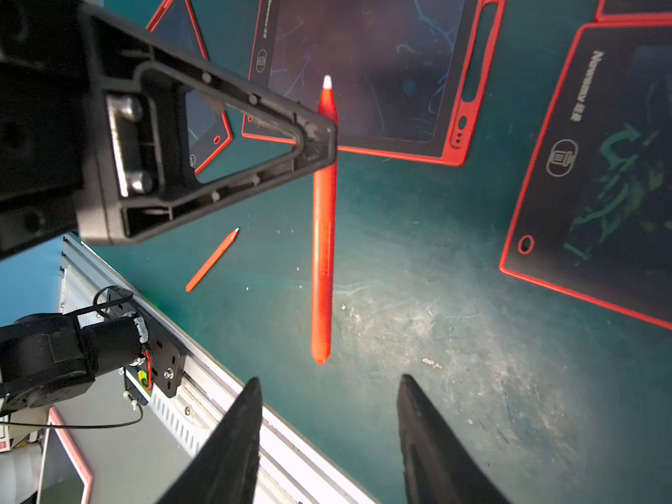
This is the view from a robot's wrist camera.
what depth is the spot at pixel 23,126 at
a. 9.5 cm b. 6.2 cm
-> b.
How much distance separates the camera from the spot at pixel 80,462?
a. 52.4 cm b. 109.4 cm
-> a.
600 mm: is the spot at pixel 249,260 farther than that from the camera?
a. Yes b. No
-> b.
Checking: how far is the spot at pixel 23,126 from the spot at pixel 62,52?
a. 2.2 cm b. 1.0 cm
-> a.
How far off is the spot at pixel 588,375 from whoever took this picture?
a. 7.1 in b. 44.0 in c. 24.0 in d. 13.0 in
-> a.
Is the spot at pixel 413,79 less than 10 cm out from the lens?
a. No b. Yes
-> a.
